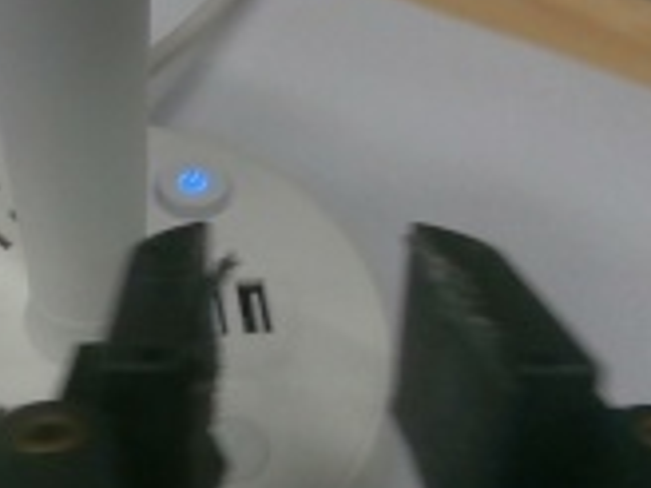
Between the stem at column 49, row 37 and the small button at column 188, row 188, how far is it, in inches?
approximately 3.3 inches
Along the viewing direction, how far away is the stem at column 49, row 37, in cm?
approximately 10.2 centimeters
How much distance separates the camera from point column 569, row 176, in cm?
approximately 25.6 centimeters
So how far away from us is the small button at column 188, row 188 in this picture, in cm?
approximately 18.3 centimeters
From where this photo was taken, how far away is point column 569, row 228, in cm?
approximately 24.1 centimeters
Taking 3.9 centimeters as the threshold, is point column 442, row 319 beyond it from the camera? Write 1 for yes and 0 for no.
1
